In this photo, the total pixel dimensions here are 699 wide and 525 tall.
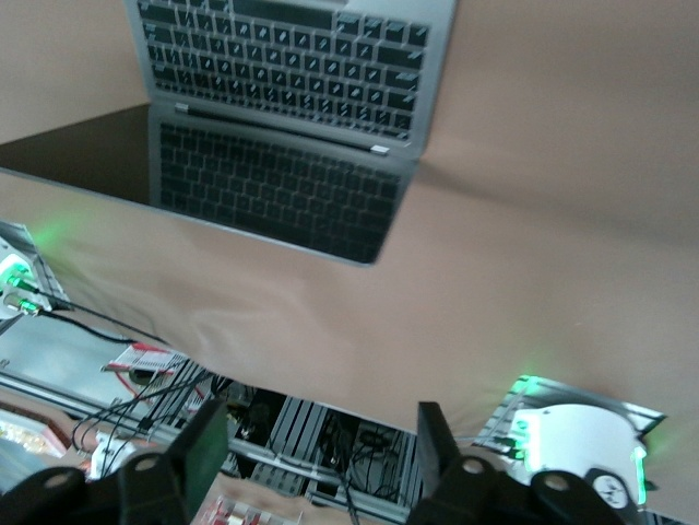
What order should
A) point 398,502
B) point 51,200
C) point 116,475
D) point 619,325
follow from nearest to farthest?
point 116,475 < point 619,325 < point 51,200 < point 398,502

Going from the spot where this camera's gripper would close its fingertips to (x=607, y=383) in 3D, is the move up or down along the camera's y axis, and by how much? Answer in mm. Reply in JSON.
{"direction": "down", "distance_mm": 100}

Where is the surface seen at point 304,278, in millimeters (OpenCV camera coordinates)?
(-67, 20, 591)

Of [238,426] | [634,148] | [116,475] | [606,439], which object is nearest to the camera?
[116,475]

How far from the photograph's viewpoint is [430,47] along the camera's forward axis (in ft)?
1.14

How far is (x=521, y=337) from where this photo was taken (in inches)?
21.63

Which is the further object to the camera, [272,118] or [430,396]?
[430,396]

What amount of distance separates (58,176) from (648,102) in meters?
0.46

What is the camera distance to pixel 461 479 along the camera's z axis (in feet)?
0.34

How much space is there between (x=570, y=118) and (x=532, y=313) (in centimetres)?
24.4

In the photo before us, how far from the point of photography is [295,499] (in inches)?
52.11

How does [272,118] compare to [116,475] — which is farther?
[272,118]

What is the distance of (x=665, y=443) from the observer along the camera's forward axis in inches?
24.05

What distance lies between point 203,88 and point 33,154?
0.17 meters

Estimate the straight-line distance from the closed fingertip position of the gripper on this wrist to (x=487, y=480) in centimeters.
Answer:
7.5

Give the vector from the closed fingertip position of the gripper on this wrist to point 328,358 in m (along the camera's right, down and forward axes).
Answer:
(-0.029, 0.096, 0.539)

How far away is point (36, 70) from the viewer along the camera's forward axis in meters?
0.48

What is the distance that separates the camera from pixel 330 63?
0.38 metres

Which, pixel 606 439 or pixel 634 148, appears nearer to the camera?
pixel 634 148

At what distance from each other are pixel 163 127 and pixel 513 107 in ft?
1.13

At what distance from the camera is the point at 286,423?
146.2cm

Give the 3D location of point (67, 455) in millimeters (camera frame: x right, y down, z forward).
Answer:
(-1036, 695, 1521)

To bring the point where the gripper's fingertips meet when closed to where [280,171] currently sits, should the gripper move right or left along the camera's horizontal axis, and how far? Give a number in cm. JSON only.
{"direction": "left", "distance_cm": 5.3}

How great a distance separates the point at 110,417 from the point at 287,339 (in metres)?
1.02

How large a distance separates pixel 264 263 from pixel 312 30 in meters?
0.32

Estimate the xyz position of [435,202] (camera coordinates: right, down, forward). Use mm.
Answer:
(89, -66, 453)

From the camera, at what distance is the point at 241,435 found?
142.0cm
